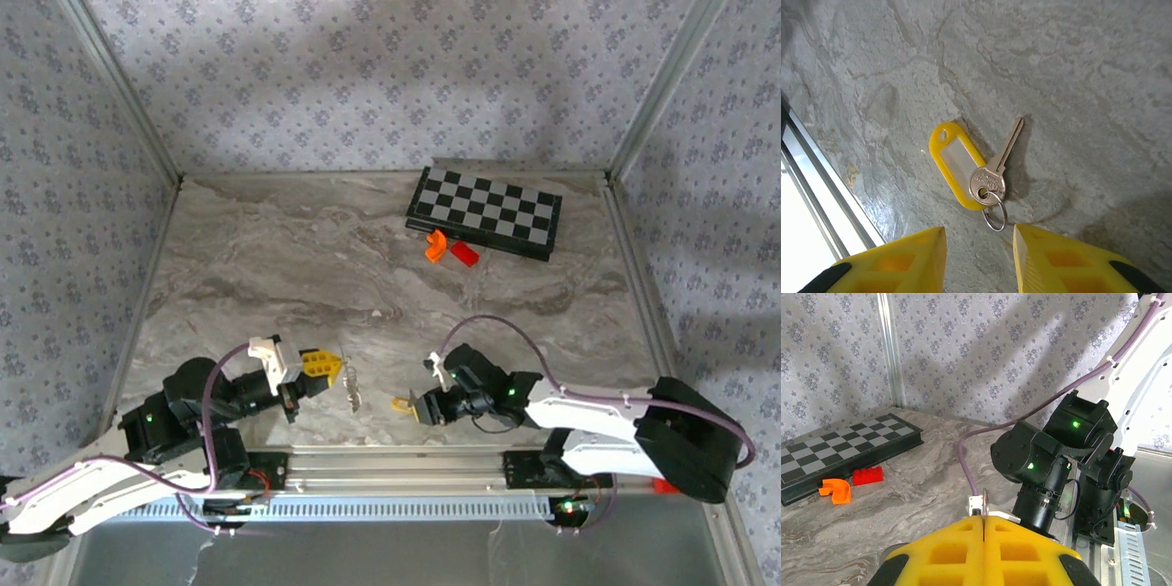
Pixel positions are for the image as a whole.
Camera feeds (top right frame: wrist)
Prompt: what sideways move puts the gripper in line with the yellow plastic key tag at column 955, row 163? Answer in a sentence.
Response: The side offset from the fingertips to the yellow plastic key tag at column 955, row 163 works out to 1.2 centimetres left.

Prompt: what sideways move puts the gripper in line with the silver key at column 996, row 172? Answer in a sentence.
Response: The side offset from the fingertips to the silver key at column 996, row 172 works out to 0.8 centimetres right.

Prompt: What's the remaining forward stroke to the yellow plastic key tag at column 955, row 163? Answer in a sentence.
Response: Projected onto the approach axis, the distance from the fingertips to the yellow plastic key tag at column 955, row 163 comes to 3.7 centimetres.

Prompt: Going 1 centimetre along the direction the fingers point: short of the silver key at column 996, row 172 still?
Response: Yes.

